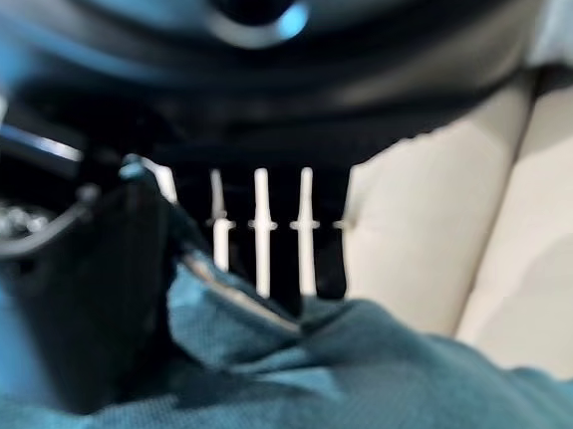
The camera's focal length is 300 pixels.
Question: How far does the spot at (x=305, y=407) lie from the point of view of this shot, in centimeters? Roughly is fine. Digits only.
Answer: 7

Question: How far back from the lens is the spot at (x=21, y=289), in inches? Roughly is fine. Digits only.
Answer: 2

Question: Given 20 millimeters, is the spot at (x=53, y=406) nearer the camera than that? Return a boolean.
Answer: False

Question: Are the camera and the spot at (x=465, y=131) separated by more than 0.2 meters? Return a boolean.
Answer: True

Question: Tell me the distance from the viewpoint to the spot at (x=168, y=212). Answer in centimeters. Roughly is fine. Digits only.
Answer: 7

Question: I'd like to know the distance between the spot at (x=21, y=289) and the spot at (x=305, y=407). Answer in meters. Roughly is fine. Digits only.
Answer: 0.07

